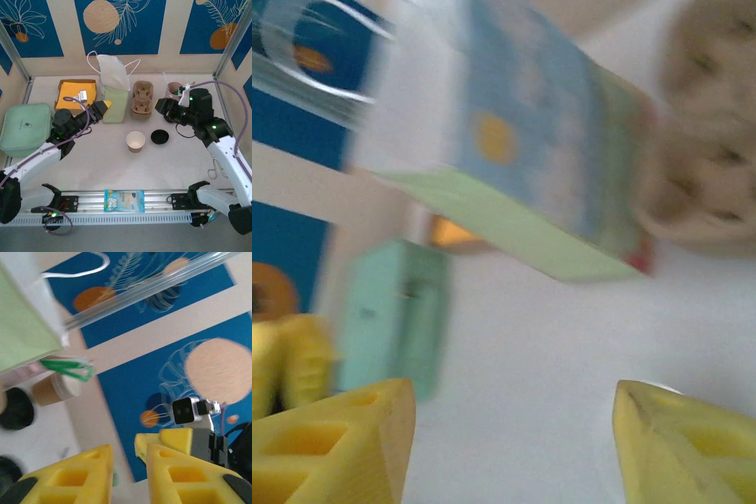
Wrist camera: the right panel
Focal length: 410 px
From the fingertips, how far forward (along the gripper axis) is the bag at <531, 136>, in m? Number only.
0.206

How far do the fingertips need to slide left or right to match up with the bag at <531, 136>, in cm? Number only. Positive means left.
-1.2

